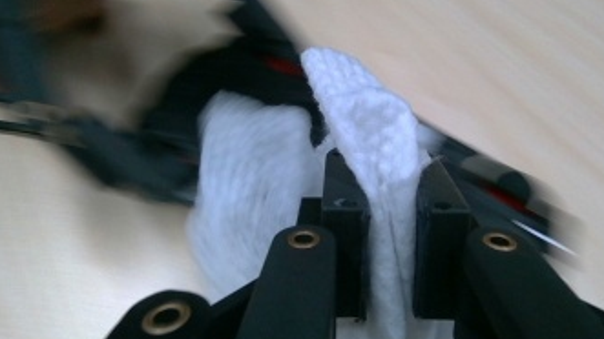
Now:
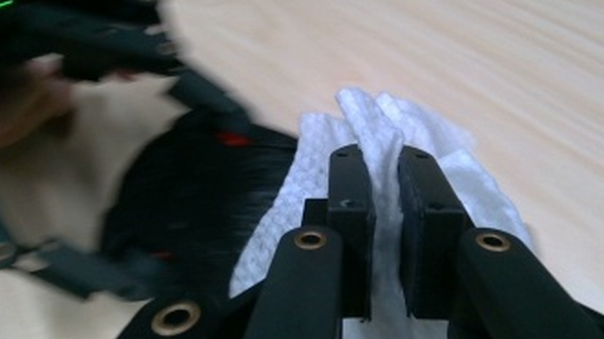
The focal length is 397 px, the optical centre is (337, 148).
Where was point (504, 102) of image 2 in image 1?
[533, 106]
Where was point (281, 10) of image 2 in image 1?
out of view
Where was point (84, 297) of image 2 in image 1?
moved
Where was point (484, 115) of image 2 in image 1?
[512, 115]
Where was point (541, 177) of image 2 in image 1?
[560, 188]
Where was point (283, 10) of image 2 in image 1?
out of view
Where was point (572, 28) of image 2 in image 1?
out of view
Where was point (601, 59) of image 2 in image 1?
out of view
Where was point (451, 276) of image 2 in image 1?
on the gripper
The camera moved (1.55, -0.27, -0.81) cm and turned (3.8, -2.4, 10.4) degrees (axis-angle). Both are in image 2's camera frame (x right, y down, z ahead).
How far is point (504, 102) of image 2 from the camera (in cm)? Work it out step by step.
Match in image 1: (533, 106)
Lens distortion: small
Without the rotation = (533, 106) rotated by (-3.8, 2.4, -10.4) degrees = (544, 95)
Parallax in x = 544 - 504 = 40 px
Pixels from centre = 544 - 337 = 207 px
Depth = (focal length × move right - pixels from centre × move ahead) / parallax = (397 × 1.55 - 207 × (-0.81)) / 40 = (615.35 - (-167.67)) / 40 = 783.02 / 40 = 19.6 cm
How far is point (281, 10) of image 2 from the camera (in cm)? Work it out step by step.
Match in image 1: out of view, so can't triangulate
Estimated depth ≈ 26.1 cm
